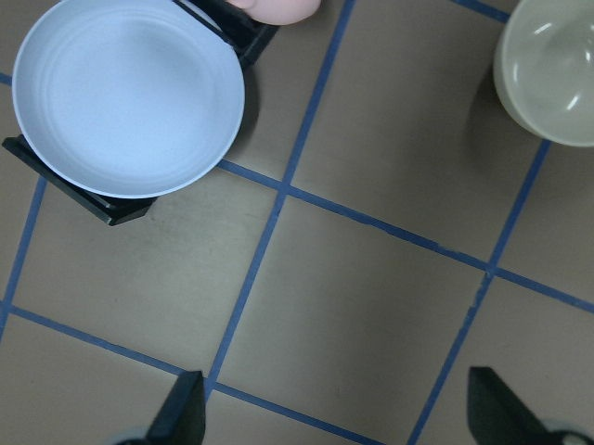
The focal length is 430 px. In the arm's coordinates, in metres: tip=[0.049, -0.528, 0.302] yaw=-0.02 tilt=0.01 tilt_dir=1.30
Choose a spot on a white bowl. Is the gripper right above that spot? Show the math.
White bowl: pixel (128, 92)
Going straight down, the gripper lands at: (312, 248)
Error right in the image ~ -0.178 m
Error up in the image ~ 0.164 m
Image right, in the arm's axes = (cos(yaw), sin(yaw)) = (cos(-0.02), sin(-0.02)) = (1.000, -0.020)
Image up, in the arm's axes = (-sin(yaw), cos(yaw)) = (0.020, 1.000)
Move = error right * image right + error up * image up = -0.178 * (1.000, -0.020) + 0.164 * (0.020, 1.000) = (-0.175, 0.168) m
New position = tip + move = (0.049, -0.528) + (-0.175, 0.168) = (-0.126, -0.360) m
Distance to move = sqrt((-0.175)**2 + 0.168**2) = 0.243 m
Lined up (within 0.02 m)? 0.243 >= 0.02, so no
